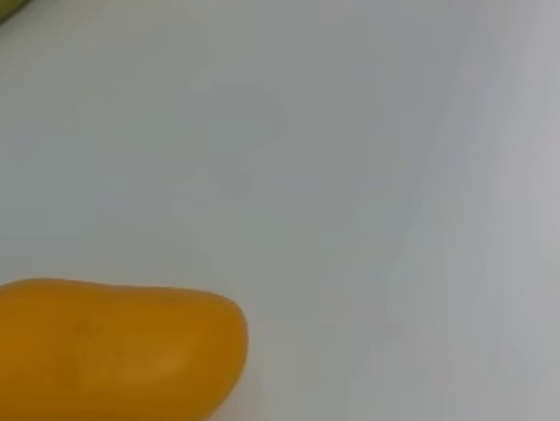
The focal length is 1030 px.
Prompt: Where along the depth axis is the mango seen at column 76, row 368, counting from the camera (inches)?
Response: Approx. 13.5 in

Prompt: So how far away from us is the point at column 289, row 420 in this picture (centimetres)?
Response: Approx. 39.1 cm

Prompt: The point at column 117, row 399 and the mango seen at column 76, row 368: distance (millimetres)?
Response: Approx. 17 mm

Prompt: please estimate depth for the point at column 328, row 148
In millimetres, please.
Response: Approx. 475 mm

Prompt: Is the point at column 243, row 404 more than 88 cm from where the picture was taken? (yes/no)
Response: No

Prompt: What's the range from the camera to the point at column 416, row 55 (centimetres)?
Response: Approx. 51.1 cm

